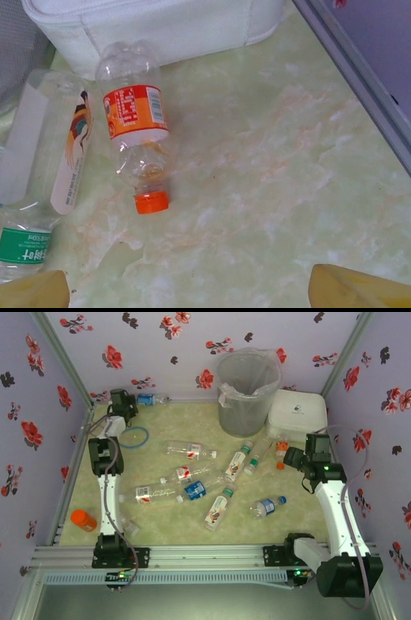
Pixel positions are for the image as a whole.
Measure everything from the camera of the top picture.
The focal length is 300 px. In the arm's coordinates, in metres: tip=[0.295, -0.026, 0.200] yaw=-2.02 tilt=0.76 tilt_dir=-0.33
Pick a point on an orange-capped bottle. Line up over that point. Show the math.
Orange-capped bottle: pixel (136, 135)
Where the gripper would land: (211, 270)
Offset right in the picture ≈ -0.056 m
Offset up in the picture ≈ 0.111 m
Picture right, in the arm's axes = (cos(yaw), sin(yaw)) = (cos(-2.02), sin(-2.02)) = (-0.434, -0.901)
Picture up, in the arm's axes = (-sin(yaw), cos(yaw)) = (0.901, -0.434)
Move = offset right · picture right + offset up · picture up = -0.056 · (-0.434, -0.901) + 0.111 · (0.901, -0.434) = (0.124, 0.002) m
Goal = tip + move = (0.295, -0.026) + (0.124, 0.002) = (0.419, -0.024) m
Distance to move = √(0.124² + 0.002²) = 0.124 m
Lined up already (within 0.02 m)? 0.124 ≥ 0.02, so no
